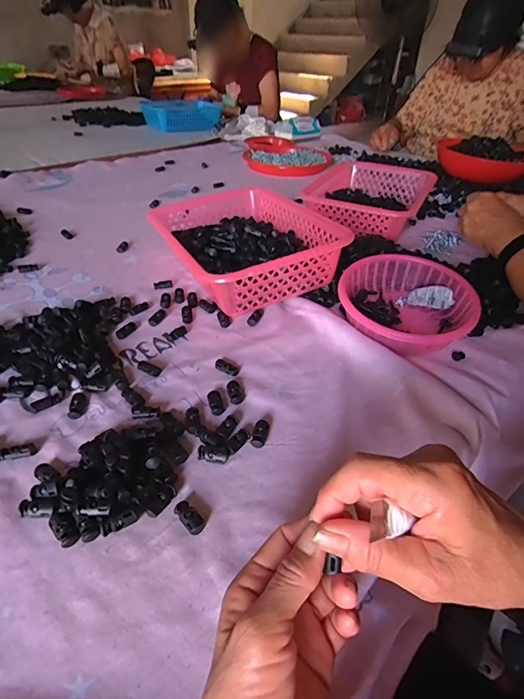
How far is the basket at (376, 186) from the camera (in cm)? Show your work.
Endpoints: (301, 191), (420, 207)
True size: about 24.5 cm
Size in pixels = sqrt((420 - 301)^2 + (207 - 191)^2) = 120 px
Focal length: about 410 px
Depth = focal length * true size / size in pixels = 410 * 24.5 / 120 = 83.7 cm
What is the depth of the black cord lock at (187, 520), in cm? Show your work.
Endpoints: (178, 502), (201, 532)
True size: about 3.0 cm
Size in pixels = sqrt((201 - 178)^2 + (532 - 502)^2) = 38 px
Depth = focal length * true size / size in pixels = 410 * 3.0 / 38 = 32.4 cm
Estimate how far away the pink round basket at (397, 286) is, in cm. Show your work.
Endpoints: (340, 305), (480, 305)
True size: about 18.4 cm
Size in pixels = 480 - 340 = 140 px
Depth = focal length * true size / size in pixels = 410 * 18.4 / 140 = 53.9 cm
